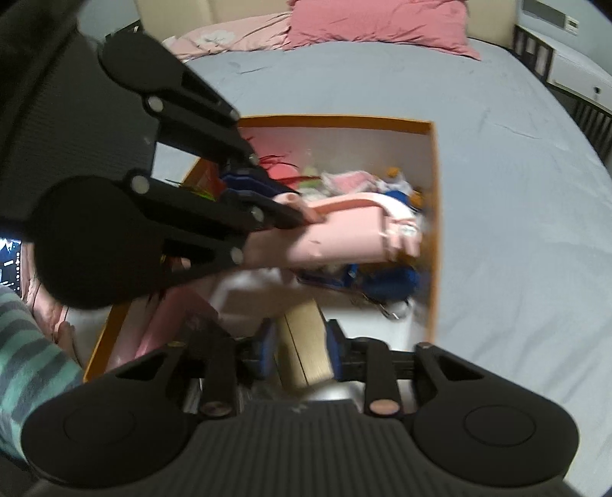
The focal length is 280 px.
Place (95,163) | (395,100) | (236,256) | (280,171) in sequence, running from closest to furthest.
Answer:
(95,163), (236,256), (280,171), (395,100)

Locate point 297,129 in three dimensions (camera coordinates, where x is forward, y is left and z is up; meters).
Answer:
(0.271, 0.005, 0.126)

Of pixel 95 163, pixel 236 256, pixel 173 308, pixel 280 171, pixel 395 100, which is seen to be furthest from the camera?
pixel 395 100

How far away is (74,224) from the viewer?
6.6 cm

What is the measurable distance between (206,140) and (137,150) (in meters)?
0.045

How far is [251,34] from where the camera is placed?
862 mm

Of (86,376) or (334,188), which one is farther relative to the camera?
(334,188)

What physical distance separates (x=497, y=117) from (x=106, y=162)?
2.011 ft

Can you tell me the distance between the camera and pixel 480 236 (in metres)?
0.285

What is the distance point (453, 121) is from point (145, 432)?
0.554 meters

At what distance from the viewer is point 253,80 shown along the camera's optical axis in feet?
2.113

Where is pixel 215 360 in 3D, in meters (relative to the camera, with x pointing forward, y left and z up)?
(0.077, 0.025, -0.031)

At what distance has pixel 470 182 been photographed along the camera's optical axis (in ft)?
1.092

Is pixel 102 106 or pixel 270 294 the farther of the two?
pixel 270 294

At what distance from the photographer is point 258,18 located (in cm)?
88.5

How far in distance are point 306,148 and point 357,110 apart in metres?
0.255

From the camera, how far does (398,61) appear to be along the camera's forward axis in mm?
608

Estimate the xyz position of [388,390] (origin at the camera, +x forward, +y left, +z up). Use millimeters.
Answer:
(63, -21, -33)

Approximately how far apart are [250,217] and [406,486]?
0.127 meters

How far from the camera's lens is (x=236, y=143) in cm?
14.0

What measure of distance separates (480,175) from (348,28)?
772 mm

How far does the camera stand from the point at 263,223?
153 millimetres

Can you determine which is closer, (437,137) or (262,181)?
(262,181)
